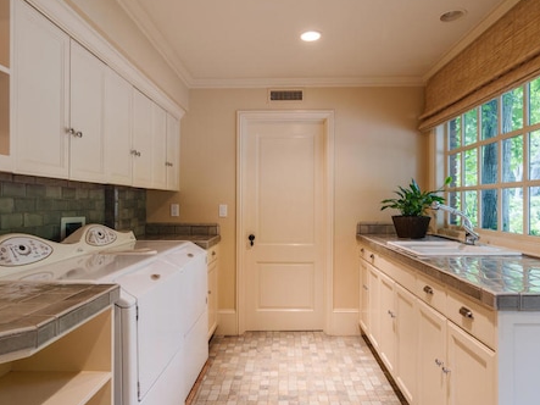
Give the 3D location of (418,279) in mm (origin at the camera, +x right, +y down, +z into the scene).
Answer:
(778, 403, 1701)

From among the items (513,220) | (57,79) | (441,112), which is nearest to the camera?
(57,79)

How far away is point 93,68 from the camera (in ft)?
5.77

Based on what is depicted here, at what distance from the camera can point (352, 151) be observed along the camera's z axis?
3.11 metres

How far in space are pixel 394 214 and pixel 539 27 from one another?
181 cm

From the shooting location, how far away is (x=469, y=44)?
2.25 m

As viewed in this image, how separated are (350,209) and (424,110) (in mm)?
1150

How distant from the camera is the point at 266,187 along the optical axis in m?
3.22

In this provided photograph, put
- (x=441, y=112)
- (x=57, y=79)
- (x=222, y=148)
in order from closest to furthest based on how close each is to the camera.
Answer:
(x=57, y=79), (x=441, y=112), (x=222, y=148)

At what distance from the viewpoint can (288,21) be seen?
2141 millimetres

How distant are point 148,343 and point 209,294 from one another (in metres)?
1.40

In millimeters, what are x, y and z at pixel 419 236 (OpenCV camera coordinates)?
(1191, 264, 2581)

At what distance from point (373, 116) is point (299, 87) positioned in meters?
0.75

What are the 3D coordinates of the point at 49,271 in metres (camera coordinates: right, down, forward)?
(-0.93, 0.29, 1.44)

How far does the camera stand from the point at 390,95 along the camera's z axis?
309 centimetres

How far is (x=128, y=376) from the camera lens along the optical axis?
1273mm

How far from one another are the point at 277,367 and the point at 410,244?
1.35 m

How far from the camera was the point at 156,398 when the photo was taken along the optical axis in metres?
1.49

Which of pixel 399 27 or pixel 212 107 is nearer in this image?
pixel 399 27

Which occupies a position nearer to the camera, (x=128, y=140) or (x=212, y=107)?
(x=128, y=140)

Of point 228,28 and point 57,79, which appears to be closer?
point 57,79

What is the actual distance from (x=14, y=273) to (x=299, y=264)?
227 cm

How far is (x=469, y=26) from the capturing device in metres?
2.13
